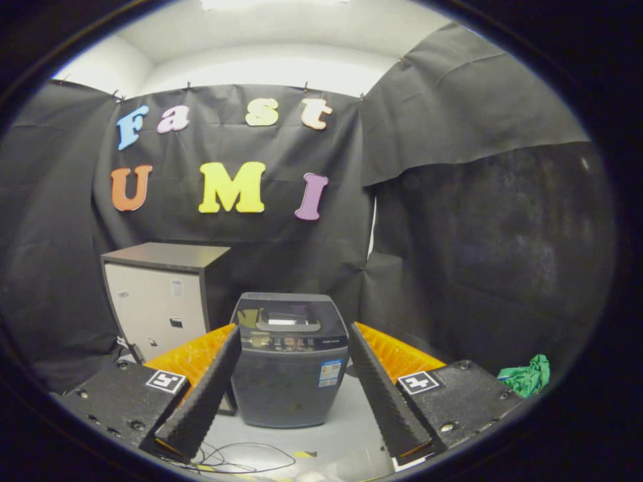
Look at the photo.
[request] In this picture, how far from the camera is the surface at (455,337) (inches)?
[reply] Roughly 23.4 inches
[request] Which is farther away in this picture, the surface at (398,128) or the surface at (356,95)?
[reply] The surface at (356,95)
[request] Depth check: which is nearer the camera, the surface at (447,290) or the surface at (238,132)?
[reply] The surface at (447,290)
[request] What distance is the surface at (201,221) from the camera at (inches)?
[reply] Roughly 40.1 inches
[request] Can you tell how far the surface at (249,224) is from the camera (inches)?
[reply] Roughly 43.2 inches
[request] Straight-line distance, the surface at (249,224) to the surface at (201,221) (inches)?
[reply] Roughly 10.6 inches
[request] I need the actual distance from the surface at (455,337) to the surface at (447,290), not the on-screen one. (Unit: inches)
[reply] Roughly 8.4 inches
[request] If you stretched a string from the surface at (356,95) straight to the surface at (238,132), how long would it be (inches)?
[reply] Roughly 32.3 inches
